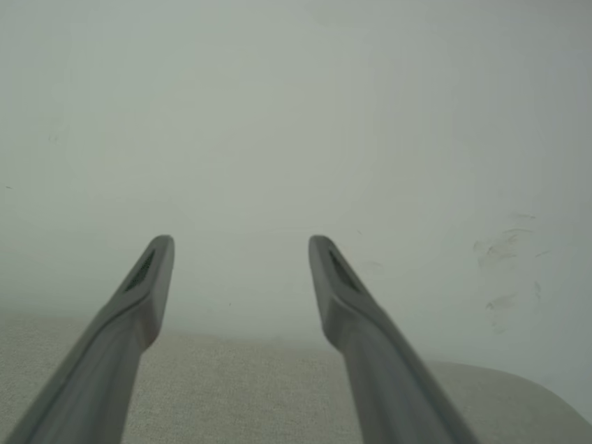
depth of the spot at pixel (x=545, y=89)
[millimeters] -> 521 millimeters
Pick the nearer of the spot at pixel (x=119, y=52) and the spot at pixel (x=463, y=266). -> the spot at pixel (x=119, y=52)
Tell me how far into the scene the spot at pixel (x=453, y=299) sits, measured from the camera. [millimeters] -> 593 millimeters
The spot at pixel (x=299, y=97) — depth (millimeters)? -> 520 millimeters
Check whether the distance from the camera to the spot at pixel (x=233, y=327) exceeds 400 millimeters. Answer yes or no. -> yes
